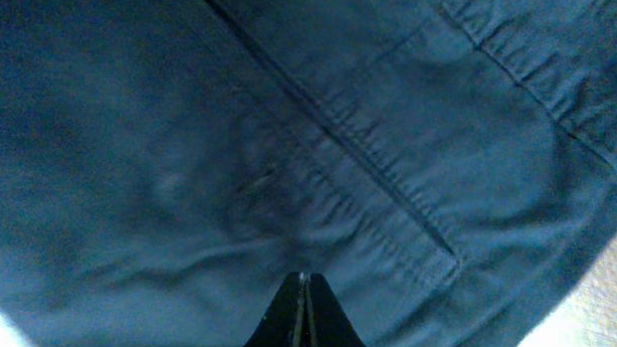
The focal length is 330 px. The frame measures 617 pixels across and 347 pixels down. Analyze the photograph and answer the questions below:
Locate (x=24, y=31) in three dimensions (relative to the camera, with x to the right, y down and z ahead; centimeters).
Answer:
(-12.2, -6.1, 13.6)

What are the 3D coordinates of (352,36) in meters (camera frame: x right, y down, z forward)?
(0.019, -0.061, 0.145)

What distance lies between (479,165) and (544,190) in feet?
0.102

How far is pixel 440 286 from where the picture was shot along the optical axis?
5.98 inches

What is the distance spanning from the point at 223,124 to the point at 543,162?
14.8 centimetres

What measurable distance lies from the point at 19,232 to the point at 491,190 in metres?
0.215

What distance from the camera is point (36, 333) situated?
14.5cm

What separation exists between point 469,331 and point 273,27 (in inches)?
6.58

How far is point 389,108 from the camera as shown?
5.85 inches

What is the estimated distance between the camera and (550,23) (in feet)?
0.468

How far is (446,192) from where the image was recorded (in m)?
0.151

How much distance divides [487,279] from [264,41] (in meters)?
0.150

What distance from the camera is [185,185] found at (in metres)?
0.149

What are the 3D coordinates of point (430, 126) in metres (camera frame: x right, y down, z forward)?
(0.056, -0.022, 0.150)

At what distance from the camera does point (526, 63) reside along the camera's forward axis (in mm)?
146

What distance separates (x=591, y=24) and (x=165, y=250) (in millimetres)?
213

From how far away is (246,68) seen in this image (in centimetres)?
14.8

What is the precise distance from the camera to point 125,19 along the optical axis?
13.9 cm
